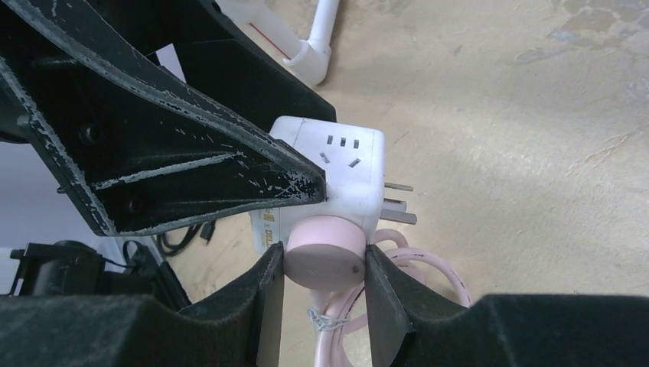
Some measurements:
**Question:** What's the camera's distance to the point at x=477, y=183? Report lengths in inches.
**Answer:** 9.6 inches

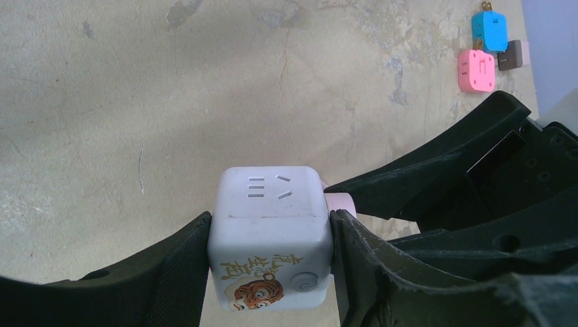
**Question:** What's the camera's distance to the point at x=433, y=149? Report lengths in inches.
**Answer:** 6.7 inches

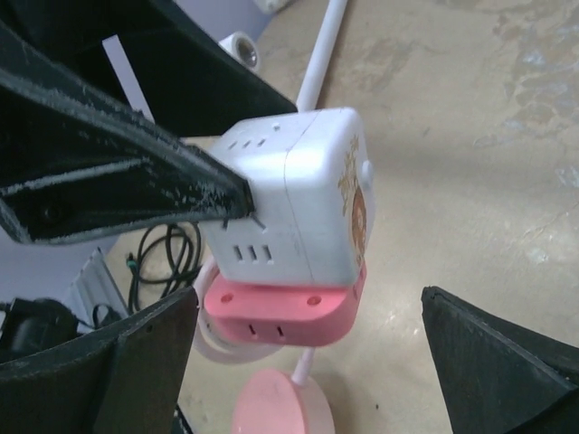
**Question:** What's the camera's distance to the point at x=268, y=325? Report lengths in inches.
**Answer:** 5.9 inches

